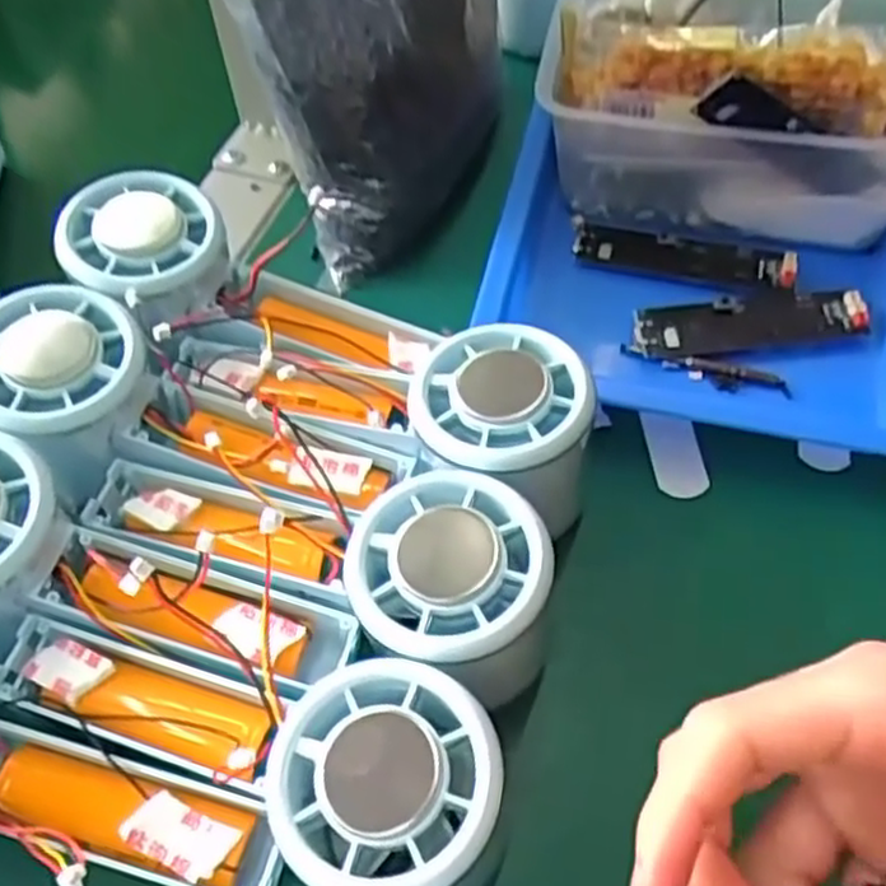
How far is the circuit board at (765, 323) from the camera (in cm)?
35.4
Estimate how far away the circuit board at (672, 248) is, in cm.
37.7
